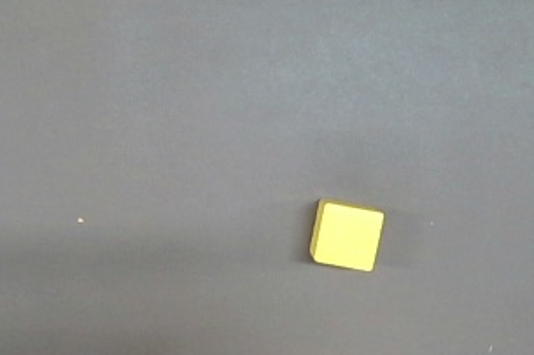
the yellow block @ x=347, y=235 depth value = 55.9cm
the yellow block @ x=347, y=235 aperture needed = 5.5cm
